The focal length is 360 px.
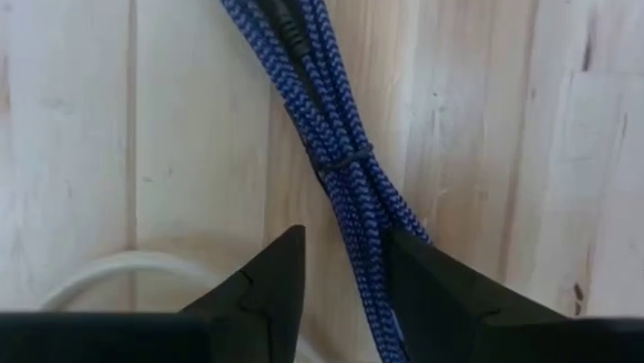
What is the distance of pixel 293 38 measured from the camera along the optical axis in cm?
9.8

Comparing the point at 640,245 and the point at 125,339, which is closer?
the point at 125,339

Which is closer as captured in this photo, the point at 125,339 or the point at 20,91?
the point at 125,339

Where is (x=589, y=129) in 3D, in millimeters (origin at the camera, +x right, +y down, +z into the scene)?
(76, -15, 105)

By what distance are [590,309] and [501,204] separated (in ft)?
0.140

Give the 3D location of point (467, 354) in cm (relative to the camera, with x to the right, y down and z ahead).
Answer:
(2.5, 3.0, 6.3)

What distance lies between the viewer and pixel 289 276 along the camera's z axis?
75mm

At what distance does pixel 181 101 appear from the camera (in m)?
0.107

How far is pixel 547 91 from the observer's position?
104mm

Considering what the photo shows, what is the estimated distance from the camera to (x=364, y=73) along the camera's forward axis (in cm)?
10.6

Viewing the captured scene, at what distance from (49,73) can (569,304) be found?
176 mm

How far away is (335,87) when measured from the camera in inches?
3.93

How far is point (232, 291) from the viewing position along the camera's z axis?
6.6cm

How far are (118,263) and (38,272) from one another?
0.029 meters

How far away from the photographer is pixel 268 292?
66mm

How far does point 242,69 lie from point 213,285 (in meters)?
0.067

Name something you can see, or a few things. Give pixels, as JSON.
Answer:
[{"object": "tie", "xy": [339, 159]}]
